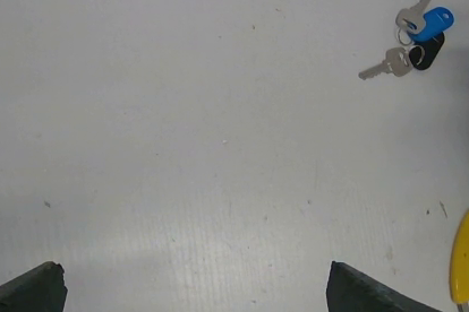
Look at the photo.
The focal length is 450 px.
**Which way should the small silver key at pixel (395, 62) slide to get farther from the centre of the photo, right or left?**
Right

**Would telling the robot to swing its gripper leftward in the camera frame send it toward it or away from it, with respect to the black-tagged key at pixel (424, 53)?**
Away from it

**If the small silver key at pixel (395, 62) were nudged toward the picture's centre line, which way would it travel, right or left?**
Left

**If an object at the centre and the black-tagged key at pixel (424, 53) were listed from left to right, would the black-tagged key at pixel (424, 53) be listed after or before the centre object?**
After

